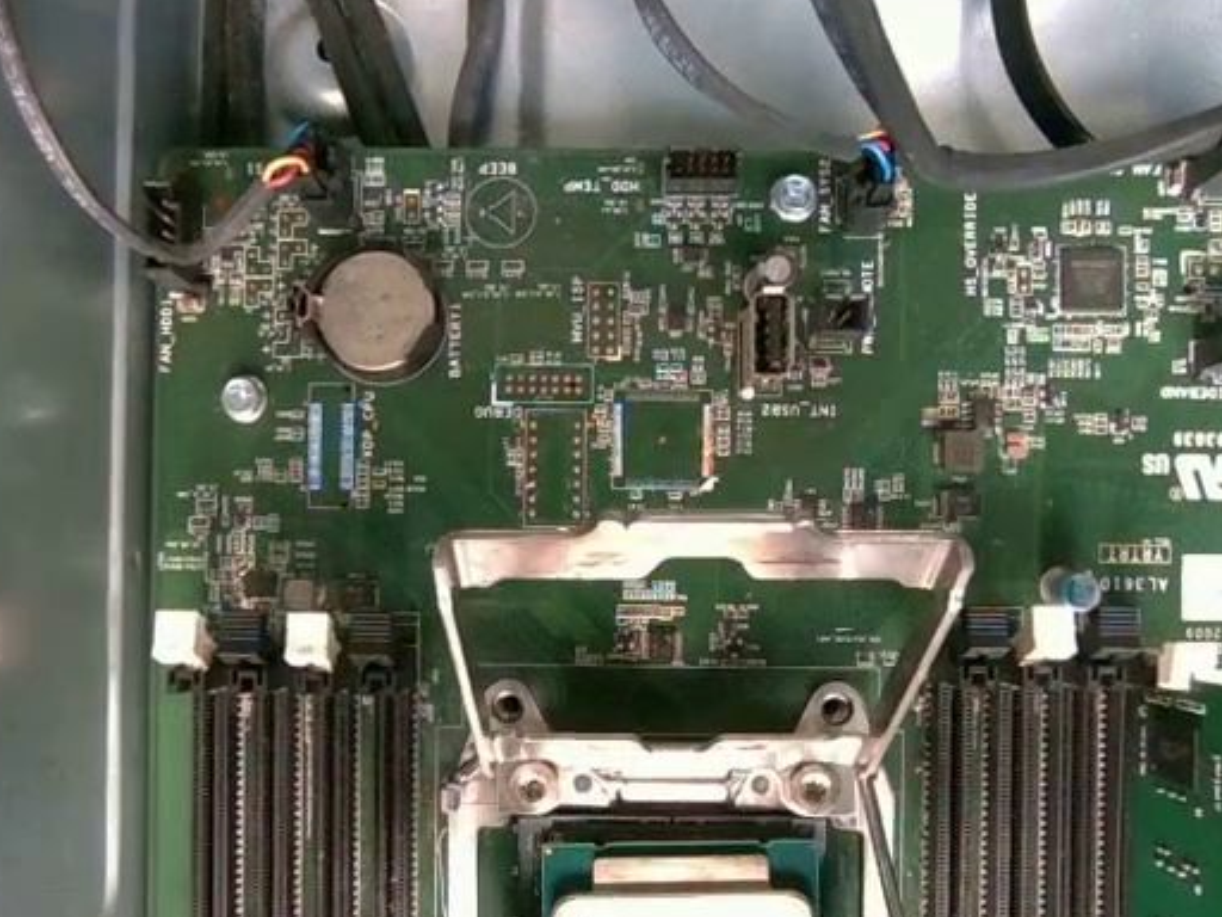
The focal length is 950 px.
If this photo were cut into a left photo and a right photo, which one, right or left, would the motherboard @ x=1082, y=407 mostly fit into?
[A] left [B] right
B
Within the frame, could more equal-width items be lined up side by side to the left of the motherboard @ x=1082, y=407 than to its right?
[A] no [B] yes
B
